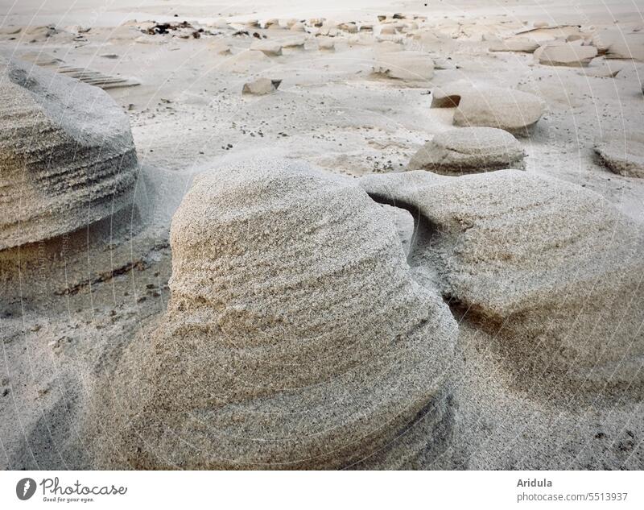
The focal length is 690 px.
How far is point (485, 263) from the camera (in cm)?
44.6
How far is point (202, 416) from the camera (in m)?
0.353
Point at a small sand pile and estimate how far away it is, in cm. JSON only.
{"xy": [285, 337], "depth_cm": 35.7}
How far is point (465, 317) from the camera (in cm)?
44.2
